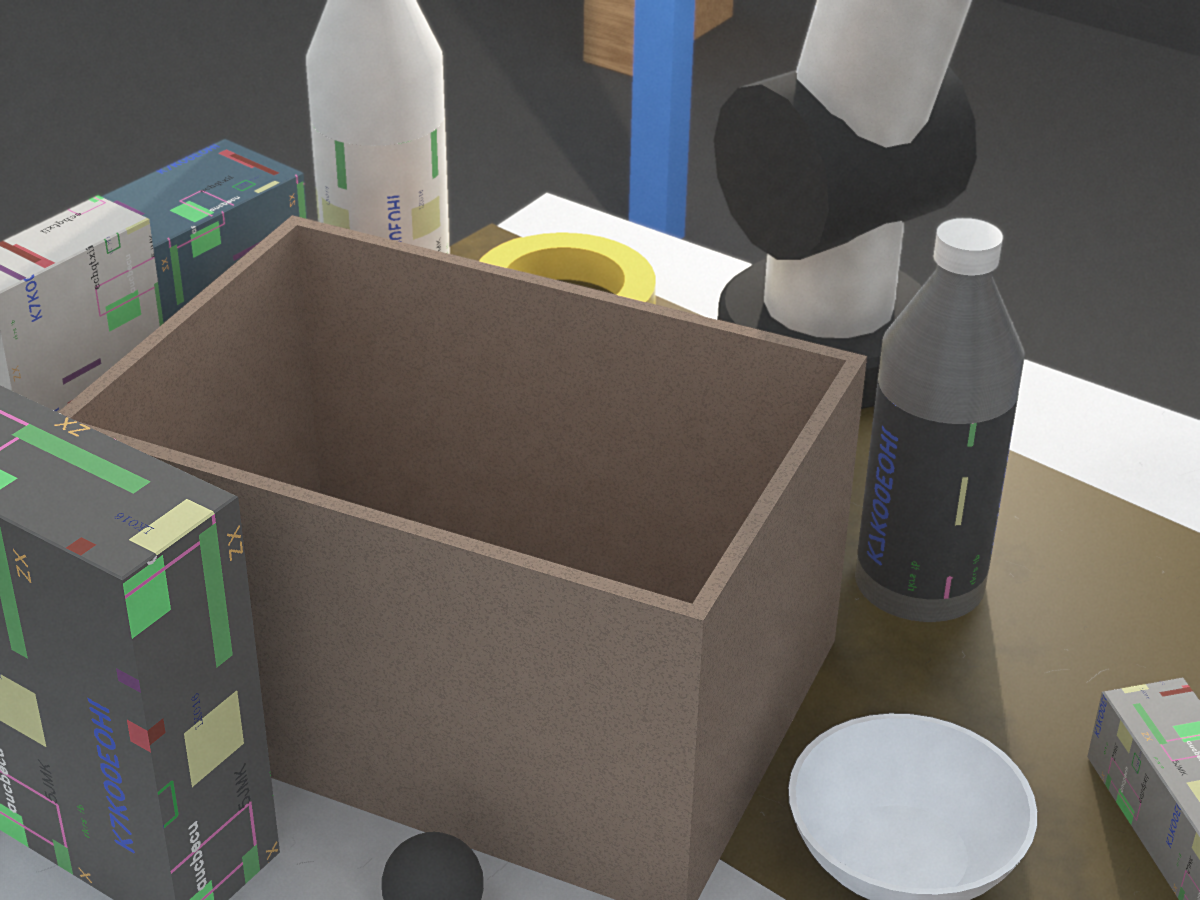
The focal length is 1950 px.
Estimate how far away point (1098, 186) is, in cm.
291.7
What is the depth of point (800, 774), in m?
0.855
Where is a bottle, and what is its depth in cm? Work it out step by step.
Position in the image: (941, 435)
Edge pixels: (874, 408), (1012, 431)
Span in pixels = √((1012 − 874)² + (431 − 408)²) = 140 px
Physical span ≈ 6.7 cm
Distance = focal length × physical span ÷ span in pixels = 1950 × 6.7 ÷ 140 = 93.3 cm
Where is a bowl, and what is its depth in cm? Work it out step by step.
Position in the image: (911, 808)
Edge pixels: (791, 807), (1035, 807)
Span in pixels = 1035 − 791 = 244 px
Physical span ≈ 10.5 cm
Distance = focal length × physical span ÷ span in pixels = 1950 × 10.5 ÷ 244 = 83.9 cm
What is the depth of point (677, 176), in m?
2.689
